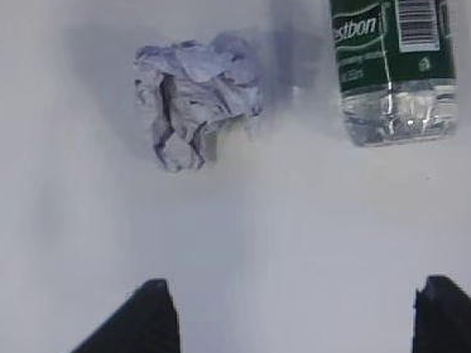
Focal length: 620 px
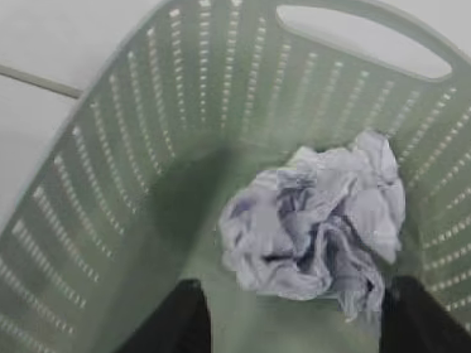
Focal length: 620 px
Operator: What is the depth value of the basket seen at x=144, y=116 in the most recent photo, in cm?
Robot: 23.6 cm
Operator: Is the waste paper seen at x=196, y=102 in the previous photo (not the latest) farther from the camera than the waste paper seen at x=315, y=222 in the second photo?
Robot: Yes
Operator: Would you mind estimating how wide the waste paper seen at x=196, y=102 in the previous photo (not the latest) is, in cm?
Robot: 6.0 cm
